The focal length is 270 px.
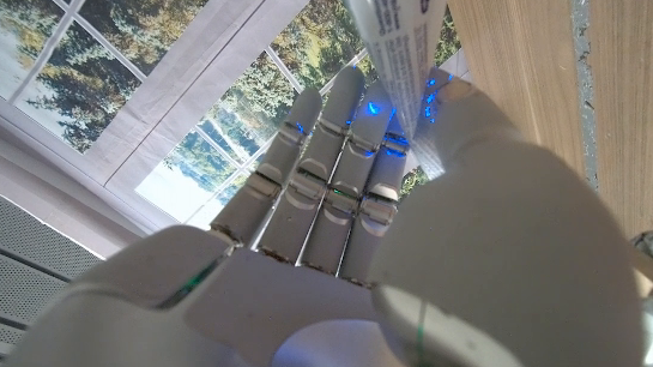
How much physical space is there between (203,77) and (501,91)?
20.56 inches

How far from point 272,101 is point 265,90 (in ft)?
0.070

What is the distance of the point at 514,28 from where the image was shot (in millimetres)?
351

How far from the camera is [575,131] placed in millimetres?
347

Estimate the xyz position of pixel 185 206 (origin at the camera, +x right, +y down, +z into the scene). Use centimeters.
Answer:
(-31.6, 5.0, 60.8)

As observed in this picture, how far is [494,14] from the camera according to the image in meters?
0.377

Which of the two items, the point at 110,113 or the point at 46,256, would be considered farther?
the point at 46,256

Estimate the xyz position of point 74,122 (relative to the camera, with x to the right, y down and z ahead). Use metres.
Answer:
(-0.455, -0.099, 0.508)

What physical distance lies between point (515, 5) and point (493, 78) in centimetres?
15.5

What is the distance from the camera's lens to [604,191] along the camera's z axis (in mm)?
356

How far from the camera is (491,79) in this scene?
1.556 feet

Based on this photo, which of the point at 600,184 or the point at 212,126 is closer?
the point at 600,184

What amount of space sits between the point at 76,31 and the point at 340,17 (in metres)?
0.419

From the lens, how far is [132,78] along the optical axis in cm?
48.5

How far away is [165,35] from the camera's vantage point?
0.461 meters

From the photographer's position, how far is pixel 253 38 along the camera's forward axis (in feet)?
1.553

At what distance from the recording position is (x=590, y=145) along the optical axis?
334mm

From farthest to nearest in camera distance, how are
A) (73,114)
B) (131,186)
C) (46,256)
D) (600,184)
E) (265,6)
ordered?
(46,256), (131,186), (73,114), (265,6), (600,184)

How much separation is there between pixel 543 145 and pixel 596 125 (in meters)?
0.131

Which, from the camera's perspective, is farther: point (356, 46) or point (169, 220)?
point (169, 220)

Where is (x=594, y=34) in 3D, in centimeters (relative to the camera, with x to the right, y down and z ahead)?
(25.1, -12.8, 25.4)

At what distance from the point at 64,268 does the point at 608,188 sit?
1639mm

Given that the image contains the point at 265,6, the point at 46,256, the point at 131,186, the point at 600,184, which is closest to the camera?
the point at 600,184
